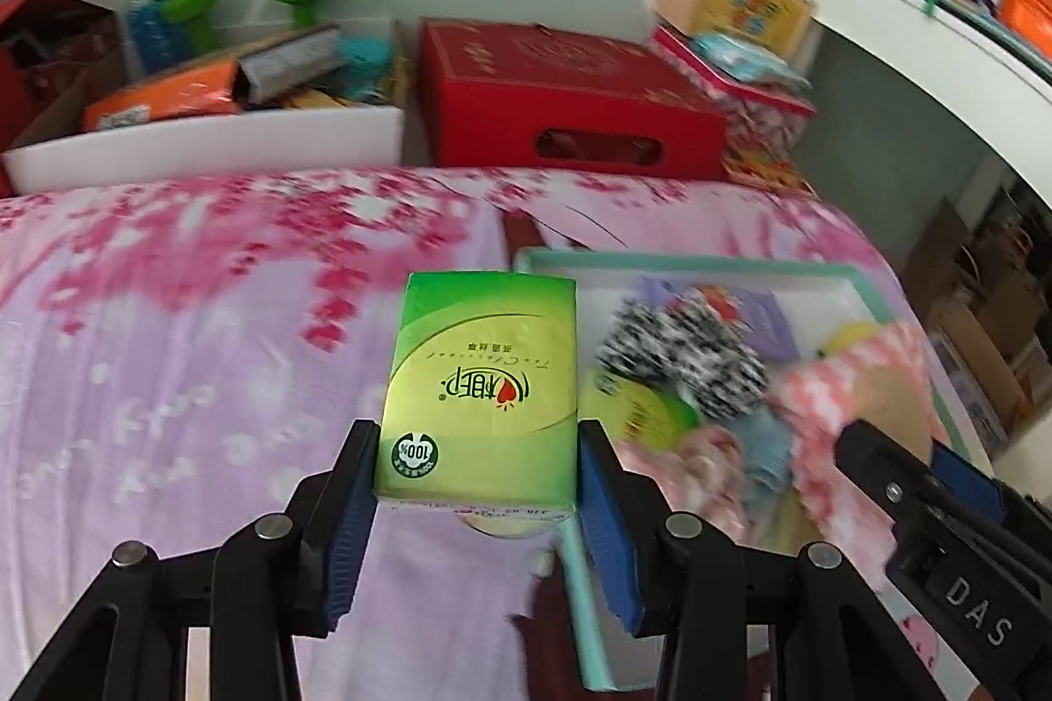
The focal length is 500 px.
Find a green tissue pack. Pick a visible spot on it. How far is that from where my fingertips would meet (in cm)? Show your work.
Where the fingertips would meet: pixel (471, 436), depth ≈ 13.1 cm
Green tissue pack: pixel (481, 388), depth ≈ 11.8 cm
Ahead = object depth - fingertip depth = 11.8 - 13.1 = -1.3 cm
Right of the fingertips ≈ 0.2 cm
Down from the fingertips ≈ -1.5 cm
Straight-line distance = sqrt(ahead^2 + right^2 + down^2) = sqrt((-1.3)^2 + 0.2^2 + (-1.5)^2) = 2.0 cm
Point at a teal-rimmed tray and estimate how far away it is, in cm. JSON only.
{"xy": [683, 261], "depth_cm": 30.2}
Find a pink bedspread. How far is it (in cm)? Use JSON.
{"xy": [151, 364], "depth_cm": 23.0}
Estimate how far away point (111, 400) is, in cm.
21.1
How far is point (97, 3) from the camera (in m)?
0.444
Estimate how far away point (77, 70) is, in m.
0.413
